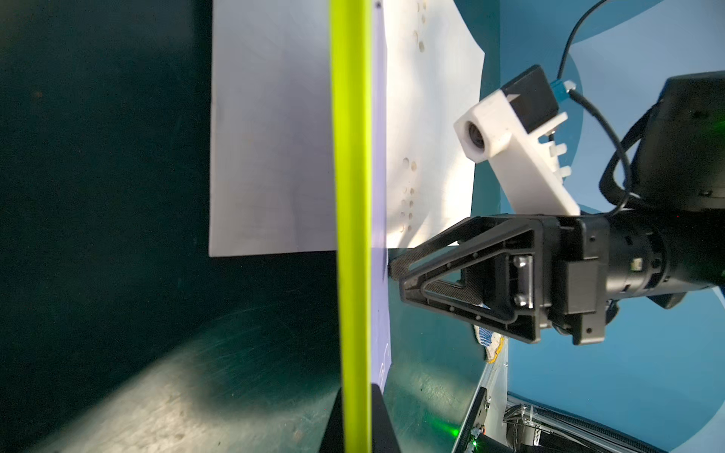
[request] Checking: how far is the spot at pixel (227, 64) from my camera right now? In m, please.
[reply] 0.098 m
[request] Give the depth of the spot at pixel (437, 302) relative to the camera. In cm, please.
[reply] 16.7 cm
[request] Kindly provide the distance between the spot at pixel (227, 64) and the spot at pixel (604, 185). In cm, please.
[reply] 23.9 cm
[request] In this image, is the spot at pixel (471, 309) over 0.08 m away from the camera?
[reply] yes
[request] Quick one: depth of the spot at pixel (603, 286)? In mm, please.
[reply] 135 mm
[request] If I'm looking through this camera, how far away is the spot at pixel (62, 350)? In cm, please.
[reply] 7.4 cm
